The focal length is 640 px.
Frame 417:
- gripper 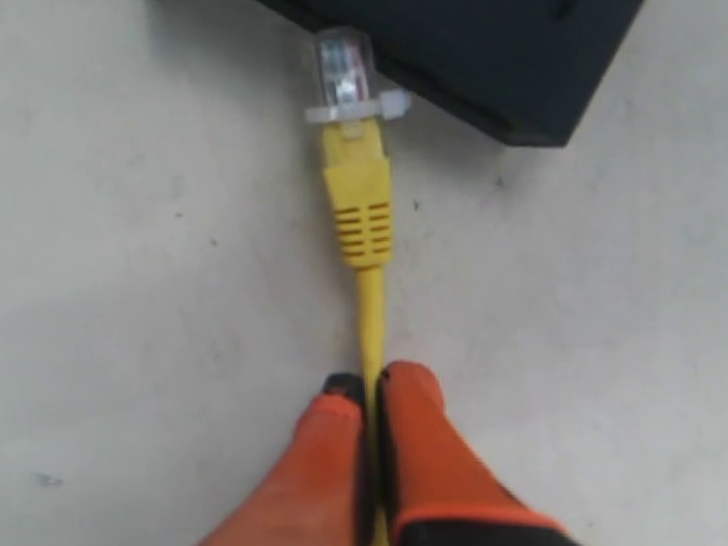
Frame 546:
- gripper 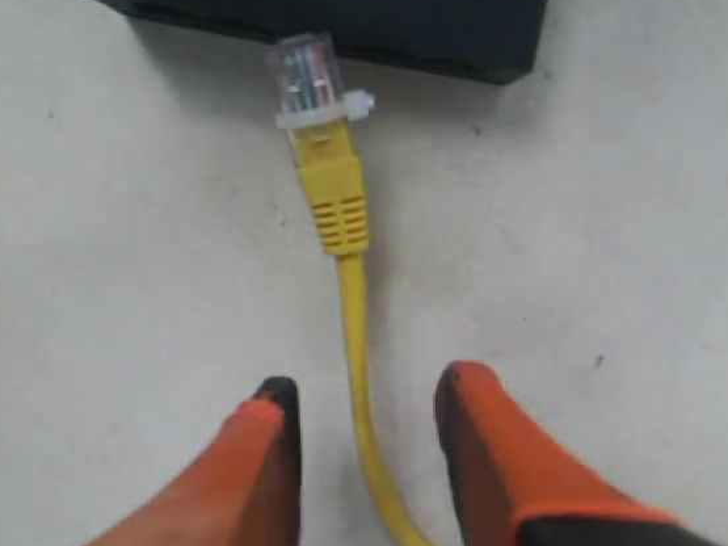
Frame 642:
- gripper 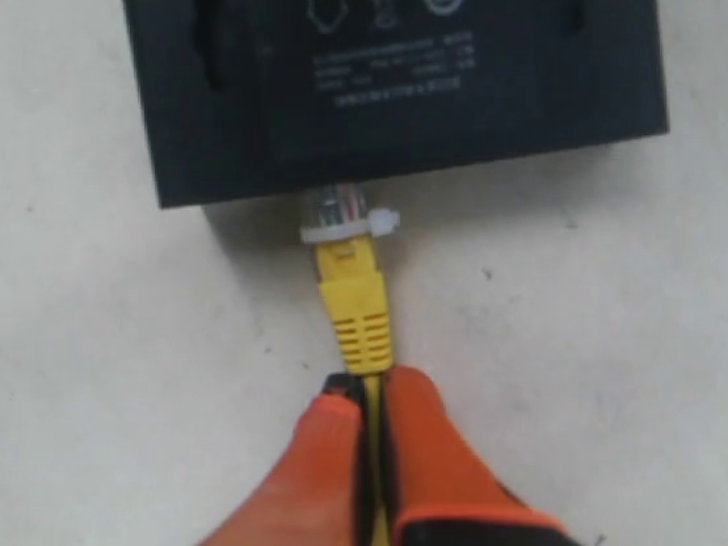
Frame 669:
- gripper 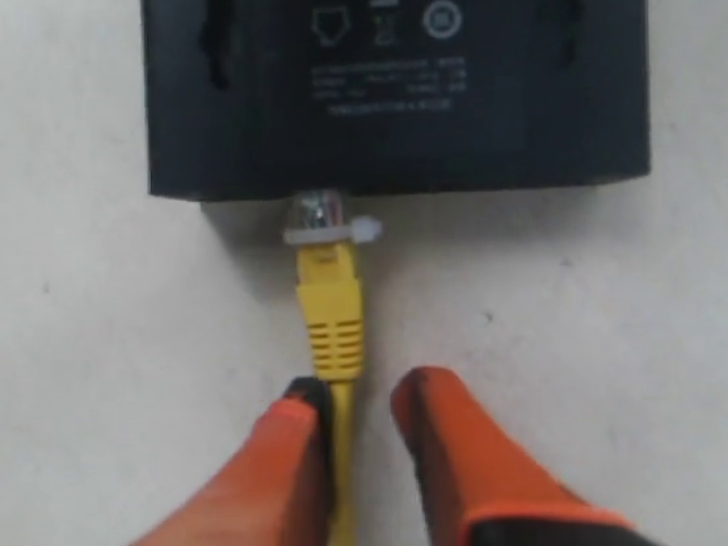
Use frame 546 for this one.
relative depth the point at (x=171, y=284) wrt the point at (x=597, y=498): 7.4 centimeters
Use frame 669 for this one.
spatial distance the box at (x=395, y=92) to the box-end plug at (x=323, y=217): 2.4 centimeters
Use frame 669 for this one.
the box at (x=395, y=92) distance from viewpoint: 10.5 centimeters
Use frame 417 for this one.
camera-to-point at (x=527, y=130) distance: 11.0 centimeters
